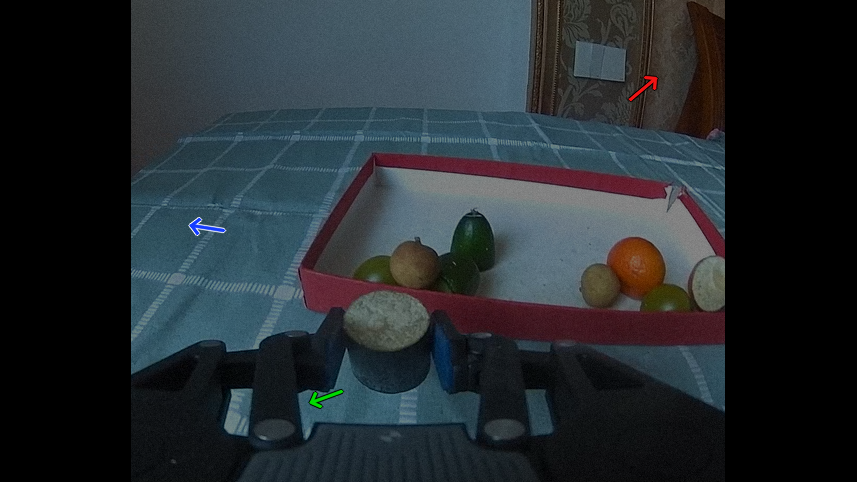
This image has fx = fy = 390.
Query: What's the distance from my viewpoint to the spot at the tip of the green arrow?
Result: About 0.179 meters
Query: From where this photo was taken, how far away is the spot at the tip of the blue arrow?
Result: About 0.306 meters
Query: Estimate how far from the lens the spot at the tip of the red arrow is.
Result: About 0.973 meters
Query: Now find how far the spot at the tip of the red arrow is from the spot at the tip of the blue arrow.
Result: About 1.228 meters
